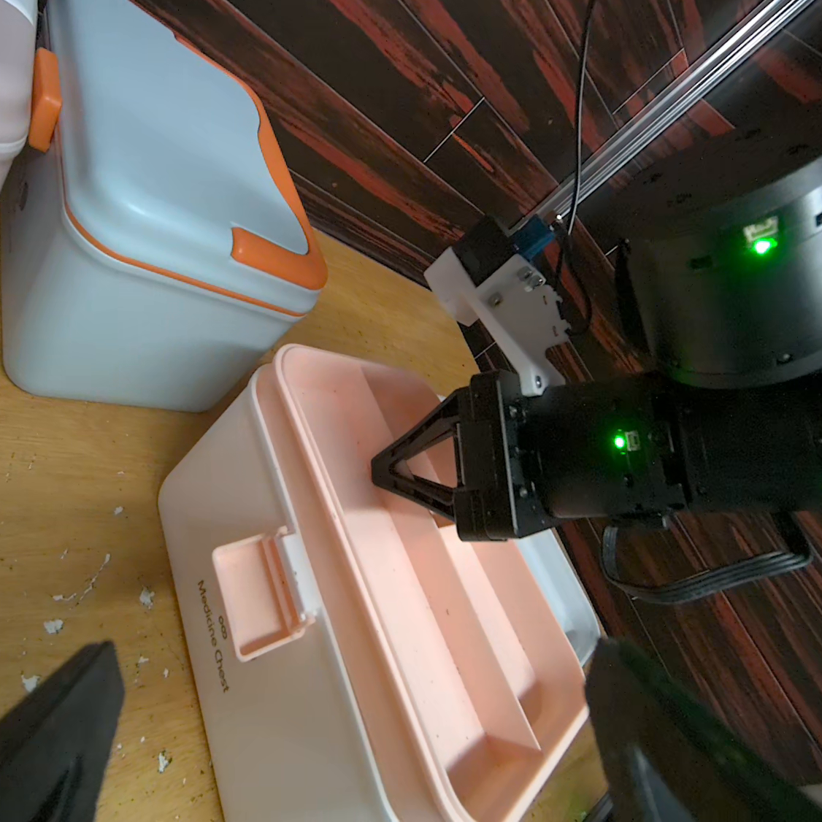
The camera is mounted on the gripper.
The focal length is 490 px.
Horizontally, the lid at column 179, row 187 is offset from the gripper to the left.
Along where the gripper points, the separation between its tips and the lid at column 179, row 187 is 20.9 cm.
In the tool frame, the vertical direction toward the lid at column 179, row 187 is up.
